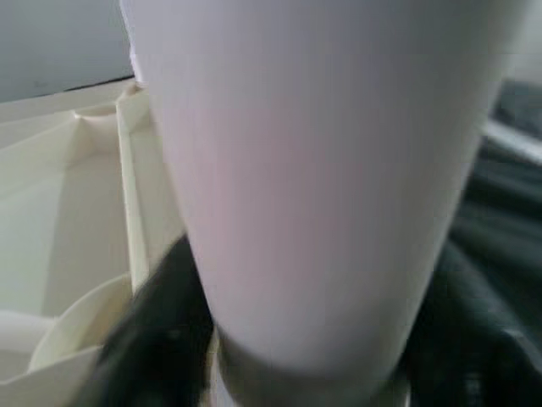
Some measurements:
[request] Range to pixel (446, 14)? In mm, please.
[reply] Approximately 39 millimetres.
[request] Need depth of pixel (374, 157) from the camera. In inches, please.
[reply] The camera is 1.9 inches from pixel (374, 157).
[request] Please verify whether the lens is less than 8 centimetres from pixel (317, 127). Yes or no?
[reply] Yes.
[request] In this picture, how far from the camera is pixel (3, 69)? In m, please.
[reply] It's roughly 0.345 metres from the lens.
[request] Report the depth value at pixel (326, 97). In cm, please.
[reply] 4.4 centimetres.
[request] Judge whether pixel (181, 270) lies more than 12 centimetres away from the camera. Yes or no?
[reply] No.
